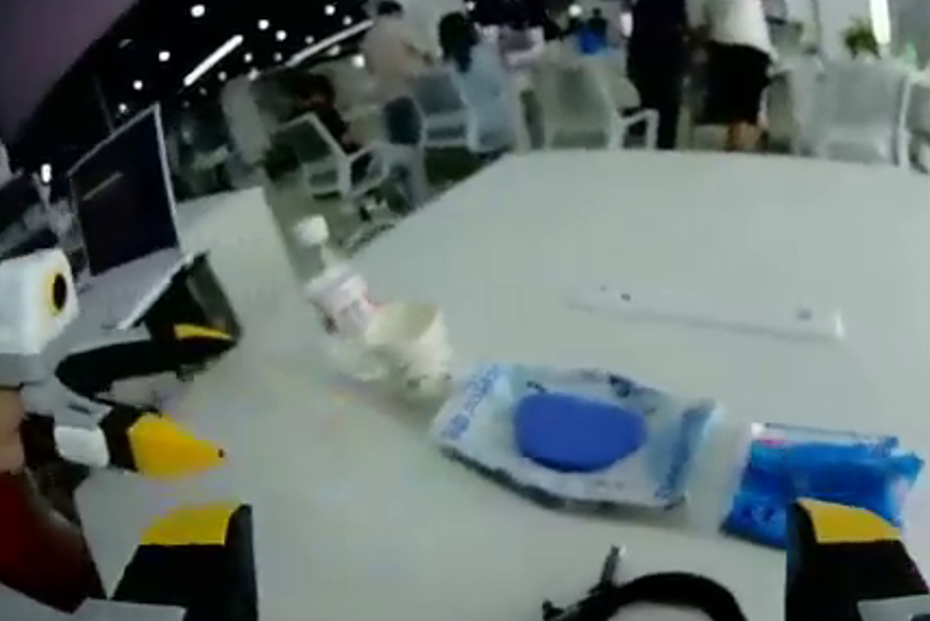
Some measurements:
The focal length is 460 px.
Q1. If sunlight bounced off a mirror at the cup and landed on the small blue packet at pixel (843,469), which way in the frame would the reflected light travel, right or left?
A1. right

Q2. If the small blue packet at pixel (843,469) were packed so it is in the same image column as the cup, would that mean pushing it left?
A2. yes

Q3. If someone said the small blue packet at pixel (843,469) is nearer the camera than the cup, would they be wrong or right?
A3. right

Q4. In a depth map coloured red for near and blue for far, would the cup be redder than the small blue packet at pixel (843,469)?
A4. no

